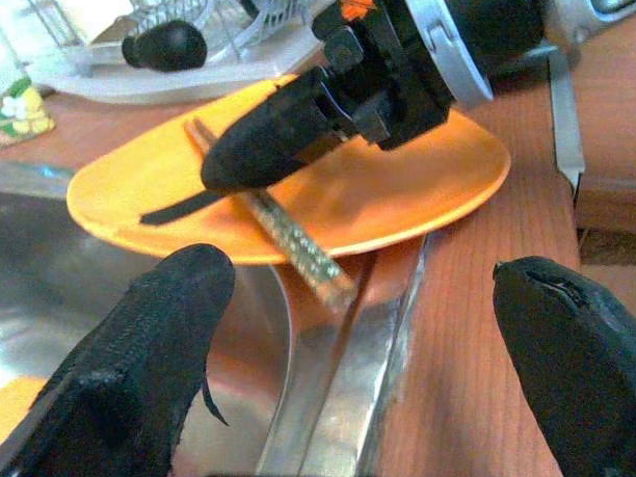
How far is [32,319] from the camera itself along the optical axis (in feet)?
1.237

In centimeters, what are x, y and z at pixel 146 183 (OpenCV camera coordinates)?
(-10.3, -3.3, 25.0)

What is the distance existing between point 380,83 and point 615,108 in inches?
8.75

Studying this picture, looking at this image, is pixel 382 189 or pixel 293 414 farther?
pixel 382 189

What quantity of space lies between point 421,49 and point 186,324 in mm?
122

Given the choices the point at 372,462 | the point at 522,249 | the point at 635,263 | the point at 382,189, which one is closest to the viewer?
the point at 372,462

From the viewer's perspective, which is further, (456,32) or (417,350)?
(417,350)

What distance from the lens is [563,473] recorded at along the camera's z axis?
7.4cm

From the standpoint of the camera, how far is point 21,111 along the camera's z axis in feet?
1.200

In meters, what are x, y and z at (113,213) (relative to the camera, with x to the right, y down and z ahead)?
(-0.105, -0.013, 0.216)

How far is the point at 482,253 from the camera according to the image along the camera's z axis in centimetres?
19.3

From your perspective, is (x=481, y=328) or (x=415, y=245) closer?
(x=481, y=328)

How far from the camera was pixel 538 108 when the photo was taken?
0.294 m

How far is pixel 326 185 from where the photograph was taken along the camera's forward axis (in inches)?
9.35

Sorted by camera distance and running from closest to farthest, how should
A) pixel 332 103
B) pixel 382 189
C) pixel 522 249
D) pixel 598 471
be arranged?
pixel 598 471 < pixel 332 103 < pixel 522 249 < pixel 382 189

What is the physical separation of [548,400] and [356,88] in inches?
4.84

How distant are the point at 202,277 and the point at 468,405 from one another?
0.104 meters

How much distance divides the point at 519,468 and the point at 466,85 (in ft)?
0.408

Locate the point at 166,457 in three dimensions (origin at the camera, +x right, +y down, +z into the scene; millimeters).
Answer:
(-25, 36, 69)

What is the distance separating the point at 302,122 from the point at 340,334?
3.28 inches

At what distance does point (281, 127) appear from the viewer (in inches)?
6.46

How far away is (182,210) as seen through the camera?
22.6 centimetres

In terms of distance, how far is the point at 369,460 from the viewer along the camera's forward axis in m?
0.130
